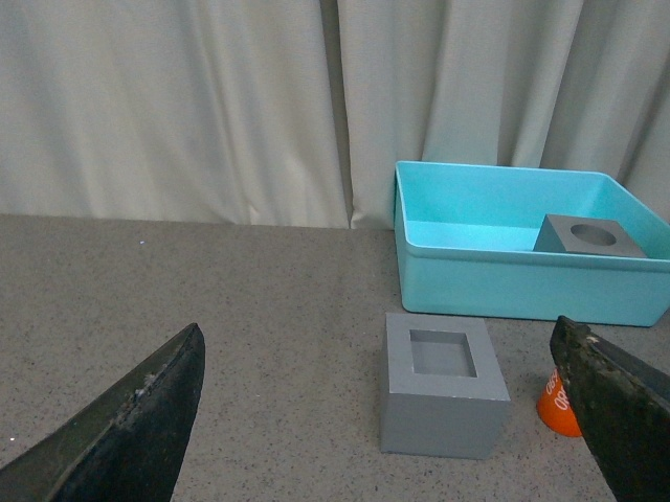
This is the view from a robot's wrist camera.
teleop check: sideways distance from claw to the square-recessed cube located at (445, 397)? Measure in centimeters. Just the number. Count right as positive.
7.3
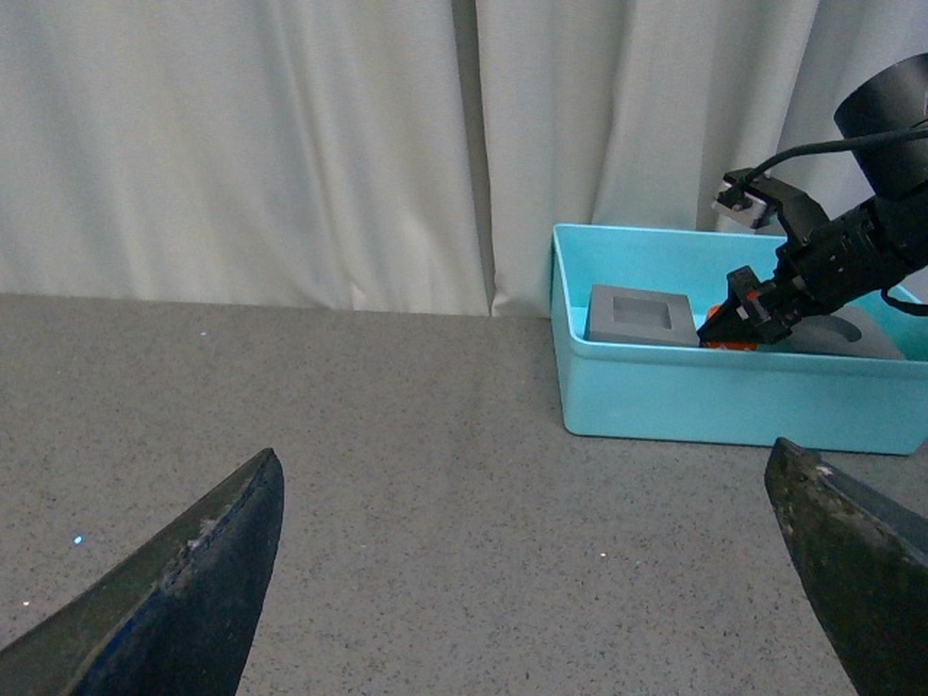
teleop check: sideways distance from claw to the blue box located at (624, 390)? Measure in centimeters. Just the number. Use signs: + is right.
12.1
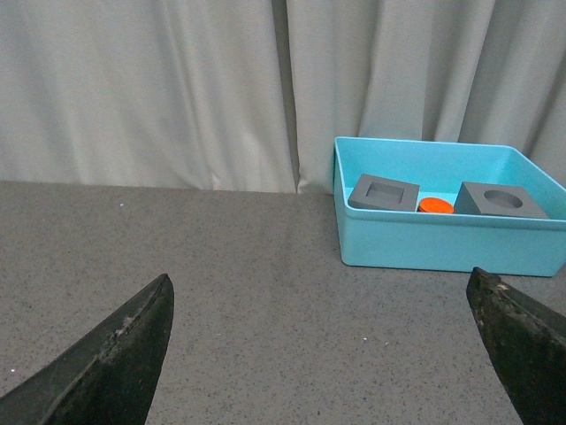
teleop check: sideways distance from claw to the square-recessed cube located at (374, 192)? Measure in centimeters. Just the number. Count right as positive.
12.9
